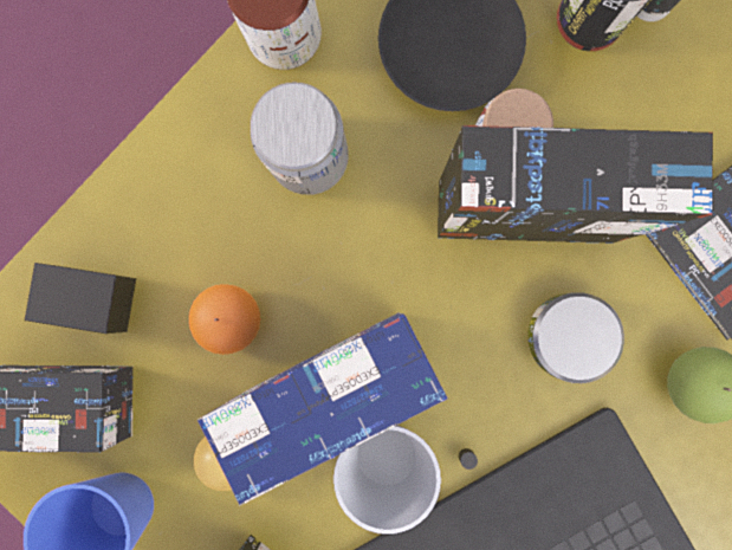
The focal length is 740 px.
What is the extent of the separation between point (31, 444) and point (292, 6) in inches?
17.35

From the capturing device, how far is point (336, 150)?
62.7 cm

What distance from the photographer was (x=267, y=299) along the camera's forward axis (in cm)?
72.7

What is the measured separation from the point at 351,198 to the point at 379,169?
0.128ft

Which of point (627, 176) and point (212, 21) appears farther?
point (212, 21)

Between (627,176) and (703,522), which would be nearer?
(627,176)

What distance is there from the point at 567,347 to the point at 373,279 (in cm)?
19.5

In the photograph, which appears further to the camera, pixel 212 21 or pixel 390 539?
pixel 212 21

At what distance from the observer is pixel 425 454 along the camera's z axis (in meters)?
0.650

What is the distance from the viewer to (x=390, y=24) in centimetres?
71.9

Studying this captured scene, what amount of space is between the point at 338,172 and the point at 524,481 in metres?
0.343

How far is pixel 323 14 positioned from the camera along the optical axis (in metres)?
0.739

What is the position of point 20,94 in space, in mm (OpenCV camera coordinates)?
(-727, -381, 1555)

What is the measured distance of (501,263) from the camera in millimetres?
723

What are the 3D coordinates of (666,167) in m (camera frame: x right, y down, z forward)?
(0.206, -0.074, 0.503)

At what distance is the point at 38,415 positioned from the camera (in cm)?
64.4

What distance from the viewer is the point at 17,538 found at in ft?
4.955
